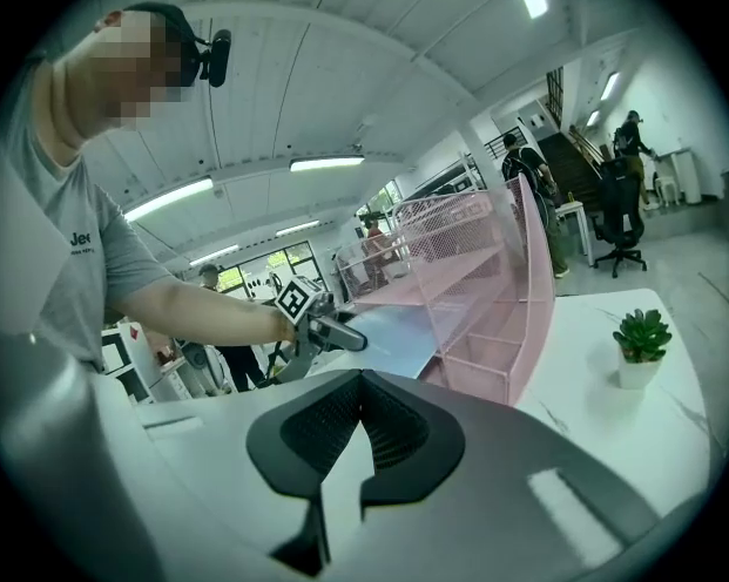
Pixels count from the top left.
**Question:** From the camera, how far is the surface at (x=389, y=140)? A rough figure will do.
**Answer:** The camera is 2.6 meters from the surface at (x=389, y=140).

**Question:** how far the surface at (x=419, y=227) from the surface at (x=225, y=236)
A rough figure will do.
**Answer:** Just about 4.5 meters.

**Question:** What's farther from the viewpoint: the surface at (x=490, y=168) or the surface at (x=225, y=236)?
**Answer:** The farther one is the surface at (x=225, y=236).

**Question:** The surface at (x=486, y=390) and the surface at (x=471, y=139): which one is nearer to the camera?
**Answer:** Closer: the surface at (x=486, y=390)

